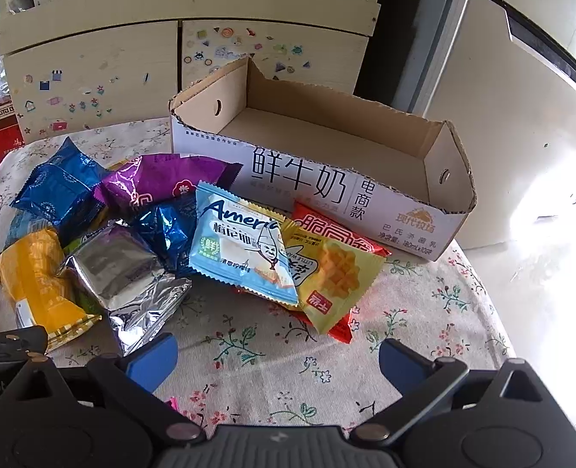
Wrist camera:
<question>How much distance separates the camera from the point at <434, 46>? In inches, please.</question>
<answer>15.0 inches, roughly.</answer>
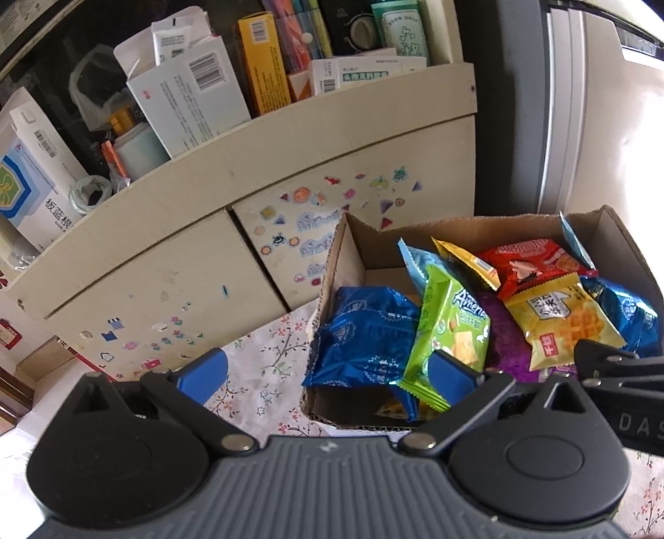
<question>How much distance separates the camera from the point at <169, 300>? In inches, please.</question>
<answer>11.3 inches, roughly.</answer>
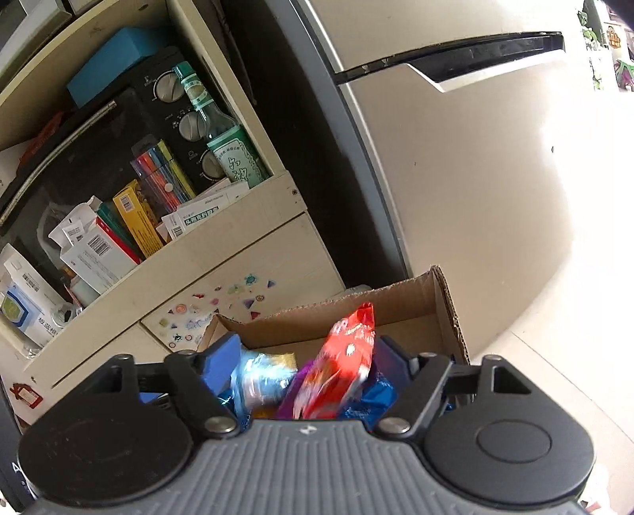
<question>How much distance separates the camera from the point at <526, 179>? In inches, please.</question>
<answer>13.4 inches, roughly.</answer>
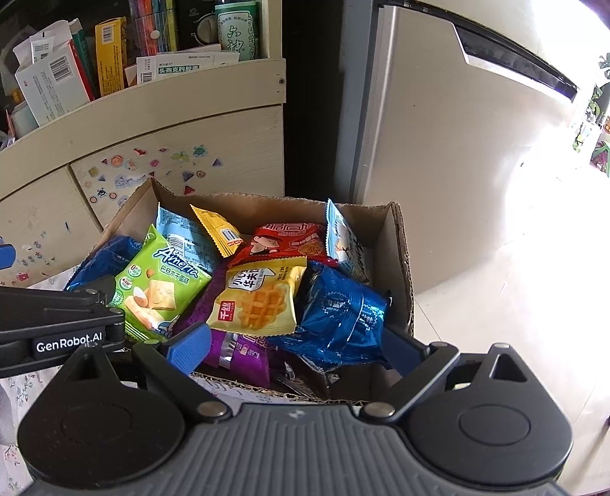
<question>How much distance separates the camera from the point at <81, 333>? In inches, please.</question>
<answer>3.5 inches, roughly.</answer>
